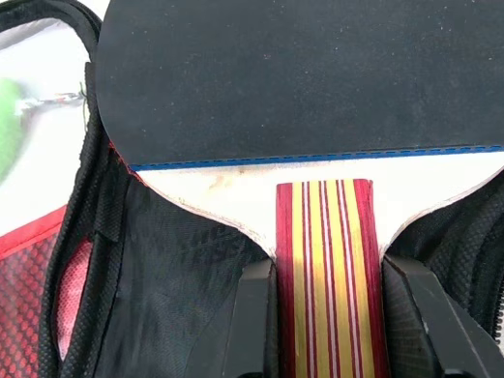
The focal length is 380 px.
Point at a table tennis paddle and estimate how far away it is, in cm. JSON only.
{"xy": [323, 77], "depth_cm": 11.4}
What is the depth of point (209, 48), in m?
0.121
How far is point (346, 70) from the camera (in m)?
0.114
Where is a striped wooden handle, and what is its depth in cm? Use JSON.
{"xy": [329, 328], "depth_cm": 8.0}
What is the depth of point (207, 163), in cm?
10.9
